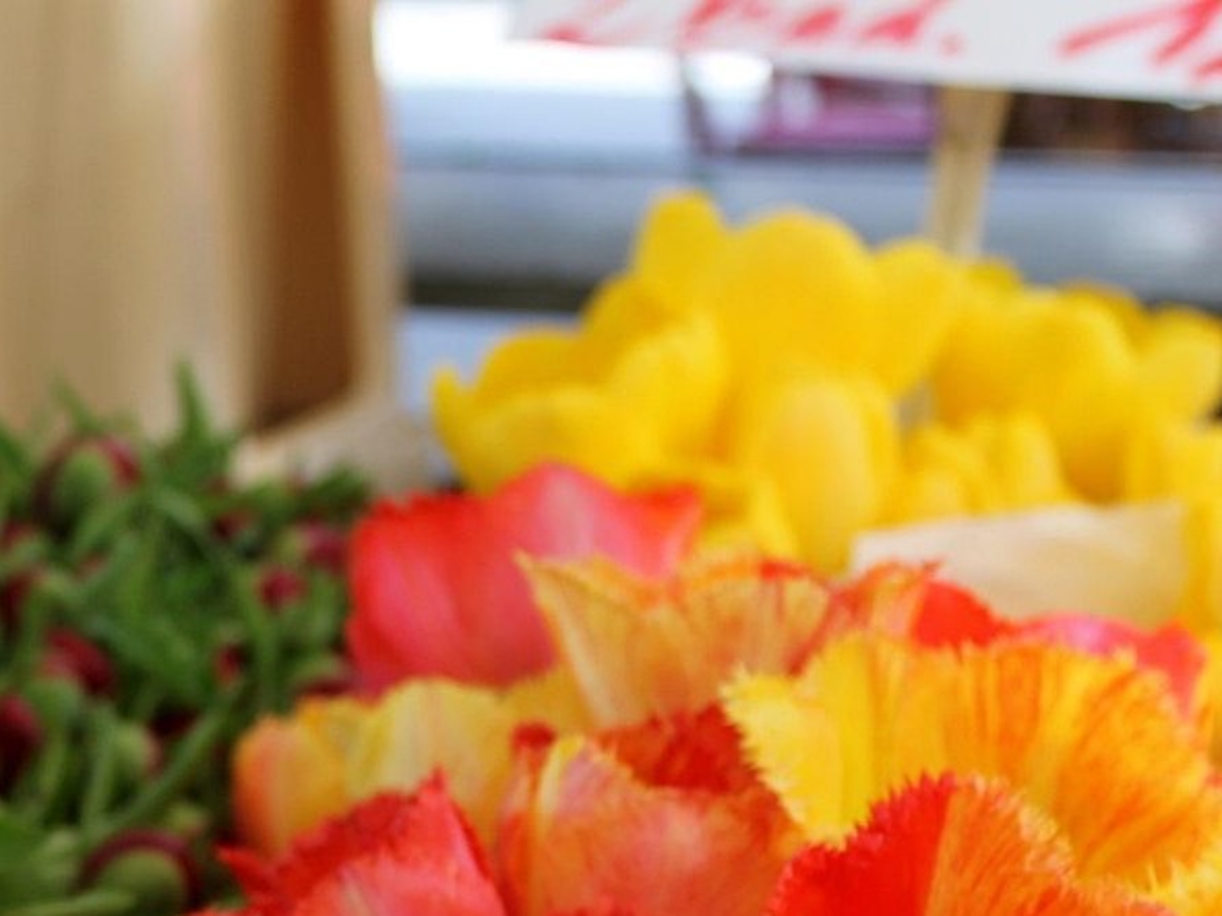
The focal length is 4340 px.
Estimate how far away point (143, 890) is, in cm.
104.6
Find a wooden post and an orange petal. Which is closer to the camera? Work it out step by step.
Wooden post: at (964, 166), depth ≈ 142.1 cm
Orange petal: at (1012, 737), depth ≈ 76.8 cm
Depths: 76.8 < 142.1
Closer: orange petal
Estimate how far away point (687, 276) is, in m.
1.253
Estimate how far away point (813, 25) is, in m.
1.170
